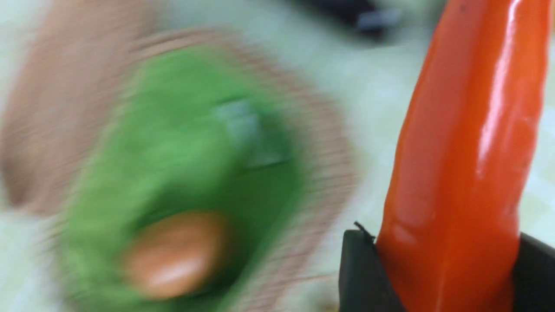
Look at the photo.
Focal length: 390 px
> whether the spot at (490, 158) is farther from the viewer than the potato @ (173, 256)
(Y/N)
N
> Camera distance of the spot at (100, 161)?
28.9 centimeters
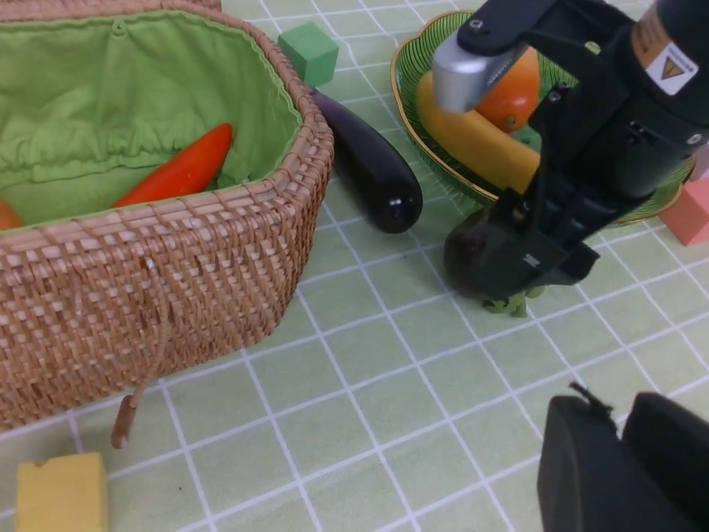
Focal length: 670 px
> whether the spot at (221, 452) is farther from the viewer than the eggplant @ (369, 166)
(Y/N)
N
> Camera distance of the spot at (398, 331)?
42.6 centimeters
